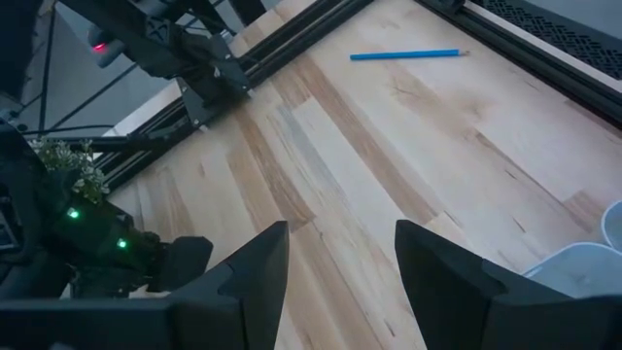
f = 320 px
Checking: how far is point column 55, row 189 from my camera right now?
Approximately 27.1 cm.
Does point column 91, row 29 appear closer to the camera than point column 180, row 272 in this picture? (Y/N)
N.
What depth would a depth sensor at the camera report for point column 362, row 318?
Approximately 33.5 cm.
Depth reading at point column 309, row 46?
Approximately 56.2 cm.
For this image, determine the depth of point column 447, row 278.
Approximately 7.2 cm.
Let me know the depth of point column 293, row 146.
Approximately 47.5 cm.
